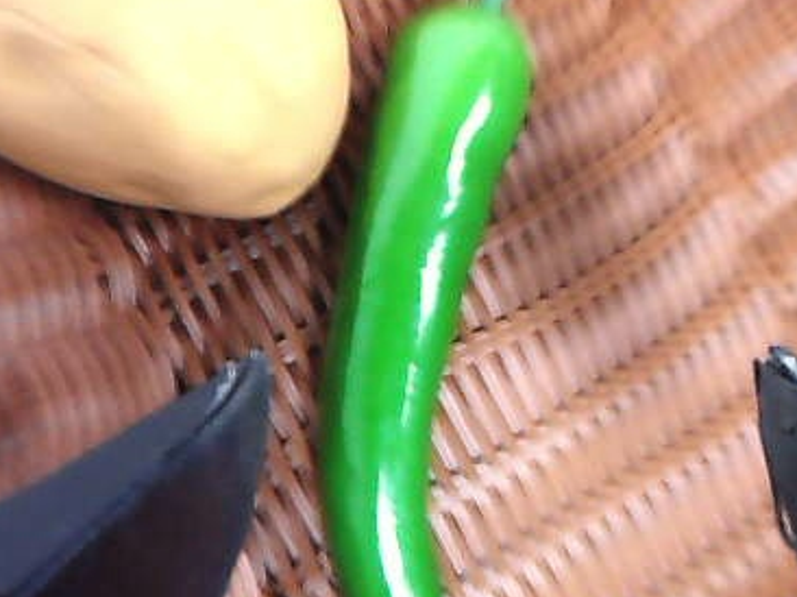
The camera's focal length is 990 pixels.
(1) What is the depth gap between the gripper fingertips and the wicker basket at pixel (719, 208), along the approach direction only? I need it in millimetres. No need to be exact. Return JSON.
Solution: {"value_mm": 114}
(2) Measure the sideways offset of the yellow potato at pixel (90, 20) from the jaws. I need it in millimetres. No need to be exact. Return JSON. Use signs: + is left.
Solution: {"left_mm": 77}
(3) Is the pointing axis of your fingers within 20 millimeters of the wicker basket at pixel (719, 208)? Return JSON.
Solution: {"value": false}
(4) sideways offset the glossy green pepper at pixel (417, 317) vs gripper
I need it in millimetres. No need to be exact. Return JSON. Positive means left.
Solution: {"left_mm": 21}
